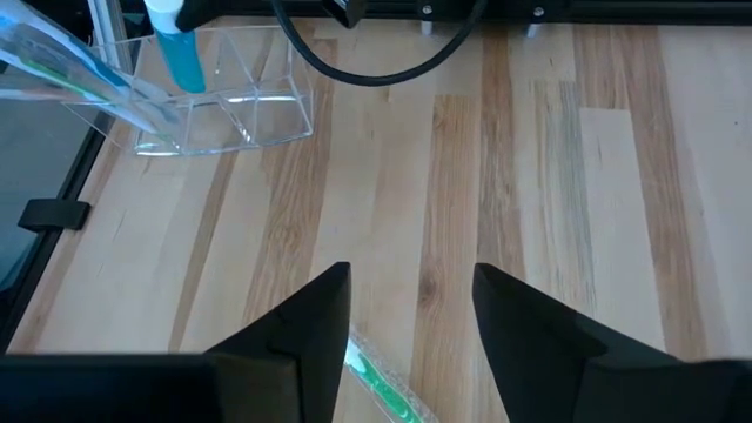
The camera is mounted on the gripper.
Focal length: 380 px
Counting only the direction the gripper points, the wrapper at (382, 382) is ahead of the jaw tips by 11.0 cm.
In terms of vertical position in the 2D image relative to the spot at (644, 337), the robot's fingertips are further up.
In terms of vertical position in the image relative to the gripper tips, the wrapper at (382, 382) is further down.
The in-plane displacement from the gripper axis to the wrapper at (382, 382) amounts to 0.6 cm left and 14.6 cm down.
